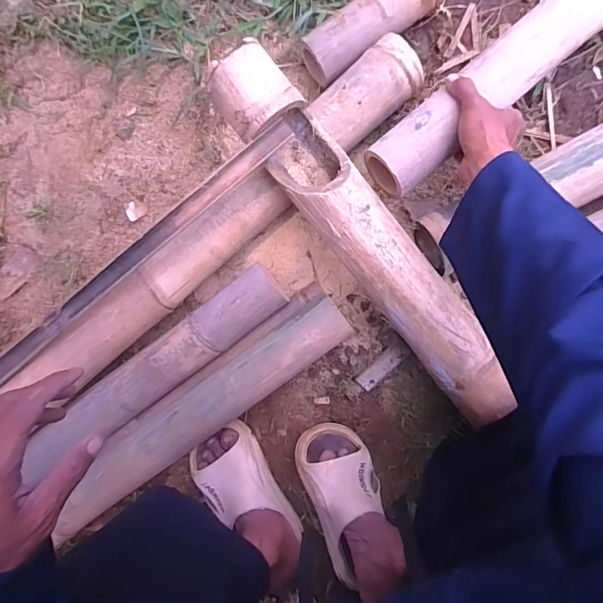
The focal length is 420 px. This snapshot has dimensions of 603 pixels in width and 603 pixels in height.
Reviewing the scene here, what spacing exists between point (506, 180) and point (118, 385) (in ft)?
1.860

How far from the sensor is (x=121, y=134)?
2.208 ft

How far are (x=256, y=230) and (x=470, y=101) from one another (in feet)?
1.054

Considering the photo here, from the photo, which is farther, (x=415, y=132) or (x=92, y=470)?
(x=92, y=470)

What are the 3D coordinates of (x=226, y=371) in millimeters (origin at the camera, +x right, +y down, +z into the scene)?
(-108, 101, 602)

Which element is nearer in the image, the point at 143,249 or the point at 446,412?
the point at 143,249

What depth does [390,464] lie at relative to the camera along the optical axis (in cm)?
68.0

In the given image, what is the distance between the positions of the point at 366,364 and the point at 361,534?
0.785 ft

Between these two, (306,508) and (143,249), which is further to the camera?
(306,508)

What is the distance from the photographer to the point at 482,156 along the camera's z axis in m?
0.452

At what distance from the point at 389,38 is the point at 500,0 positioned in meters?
0.209

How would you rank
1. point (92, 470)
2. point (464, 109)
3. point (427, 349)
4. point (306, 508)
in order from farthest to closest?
1. point (306, 508)
2. point (92, 470)
3. point (427, 349)
4. point (464, 109)

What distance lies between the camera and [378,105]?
59.6cm

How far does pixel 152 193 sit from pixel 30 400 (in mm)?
478

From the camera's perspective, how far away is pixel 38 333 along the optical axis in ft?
1.911

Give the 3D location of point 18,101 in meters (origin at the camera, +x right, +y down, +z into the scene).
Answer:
(-0.447, -0.316, 0.663)

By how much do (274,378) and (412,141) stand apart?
1.175 ft

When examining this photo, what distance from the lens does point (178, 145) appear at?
675 millimetres

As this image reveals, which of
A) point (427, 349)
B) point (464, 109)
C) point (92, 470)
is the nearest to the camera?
point (464, 109)

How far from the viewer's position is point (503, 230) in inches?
15.40

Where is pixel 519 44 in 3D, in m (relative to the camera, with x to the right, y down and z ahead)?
(0.264, -0.311, 0.507)

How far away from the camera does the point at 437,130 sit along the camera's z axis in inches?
19.68

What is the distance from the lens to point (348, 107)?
1.907ft
